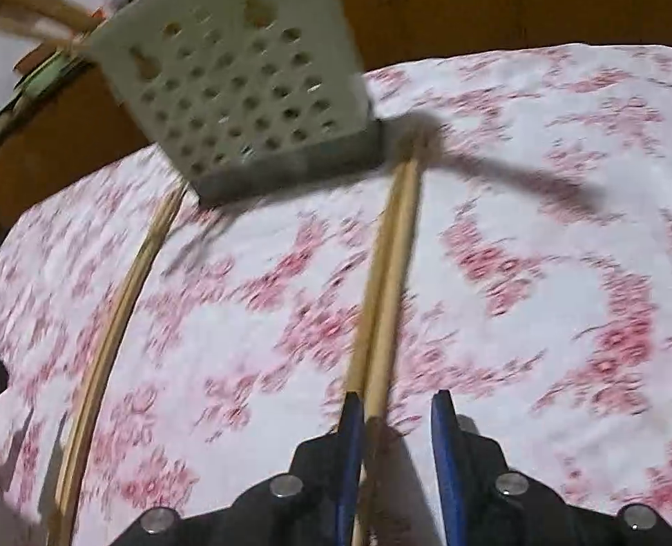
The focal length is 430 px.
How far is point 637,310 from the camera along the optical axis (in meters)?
0.126

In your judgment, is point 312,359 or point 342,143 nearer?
point 312,359

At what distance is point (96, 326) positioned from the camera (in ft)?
0.810

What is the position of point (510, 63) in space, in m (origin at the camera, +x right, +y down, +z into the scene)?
(0.128, -0.164, 0.278)

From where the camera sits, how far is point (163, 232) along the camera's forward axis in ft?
0.926

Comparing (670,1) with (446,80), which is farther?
(670,1)

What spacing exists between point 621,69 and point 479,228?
20.7cm

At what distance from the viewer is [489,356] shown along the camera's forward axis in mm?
139

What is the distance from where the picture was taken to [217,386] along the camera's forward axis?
0.176m

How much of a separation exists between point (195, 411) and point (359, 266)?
0.322ft

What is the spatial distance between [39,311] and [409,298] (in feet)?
1.045

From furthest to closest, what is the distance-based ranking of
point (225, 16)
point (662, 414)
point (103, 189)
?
point (103, 189), point (225, 16), point (662, 414)

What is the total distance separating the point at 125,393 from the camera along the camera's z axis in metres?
0.196

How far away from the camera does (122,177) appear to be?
0.405m

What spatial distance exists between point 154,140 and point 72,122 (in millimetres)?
1900

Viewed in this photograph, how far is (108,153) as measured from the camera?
5.769 ft

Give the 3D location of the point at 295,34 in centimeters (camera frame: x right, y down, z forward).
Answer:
(-2.3, -11.7, 18.5)

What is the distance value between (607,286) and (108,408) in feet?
0.788

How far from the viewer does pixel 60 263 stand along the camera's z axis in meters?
0.341

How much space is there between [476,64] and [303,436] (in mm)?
291

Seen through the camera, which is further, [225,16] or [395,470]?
[225,16]

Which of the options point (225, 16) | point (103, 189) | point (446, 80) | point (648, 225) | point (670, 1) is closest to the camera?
point (648, 225)

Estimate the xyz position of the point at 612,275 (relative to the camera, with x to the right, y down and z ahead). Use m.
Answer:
(0.106, -0.001, 0.140)
